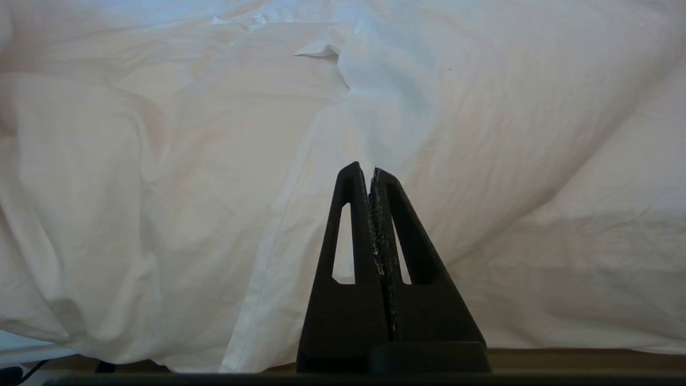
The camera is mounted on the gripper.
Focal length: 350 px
| depth reading for the spot at pixel (111, 289) (m) | 0.309 |
| camera depth of the spot at pixel (304, 114) (m) | 0.339 |
| depth of the spot at pixel (590, 174) (m) | 0.343 |
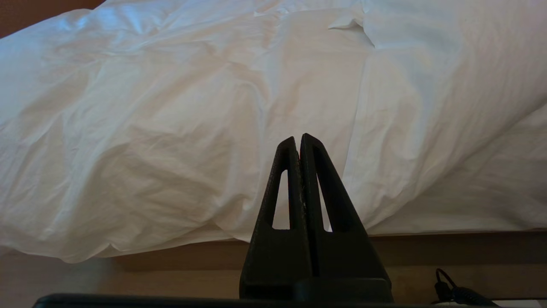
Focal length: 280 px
| depth reading for the spot at pixel (369, 80) (m) | 0.369 |
| camera depth of the spot at pixel (416, 128) (m) | 0.329 |
| depth of the spot at pixel (100, 90) (m) | 0.441 |
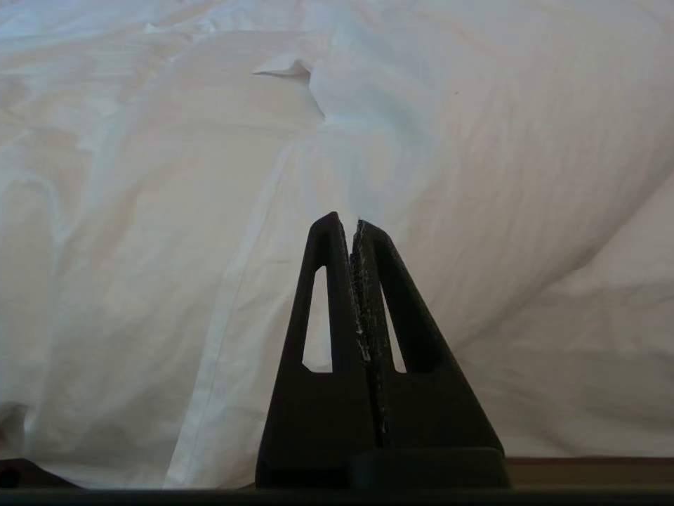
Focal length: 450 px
| depth reading for the spot at pixel (569, 381) (m) | 0.392 |
| camera depth of the spot at pixel (303, 156) (m) | 0.328 |
| depth of the spot at pixel (615, 198) (m) | 0.316 |
